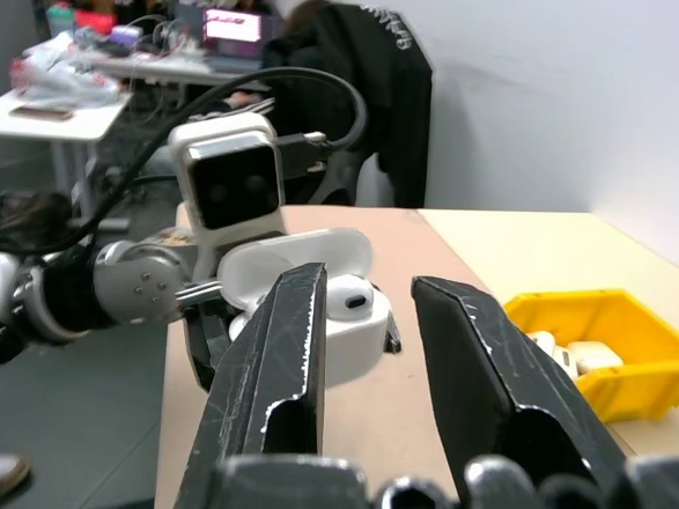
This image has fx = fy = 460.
farther of the surface at 24,274 and the surface at 323,308:
The surface at 24,274.
distance the surface at 242,130 to the surface at 24,274:
218 millimetres.
3D dist the surface at 575,300 to the surface at 593,337:
67 millimetres.
the surface at 242,130 distance from lens:
203 millimetres.
farther from camera (the surface at 575,300 vs the surface at 155,312):
The surface at 575,300.
direct distance the surface at 323,308–the surface at 228,123:
150 millimetres.
distance from camera to the surface at 593,337:
490 millimetres.
depth reading for the surface at 228,123:
204 millimetres.
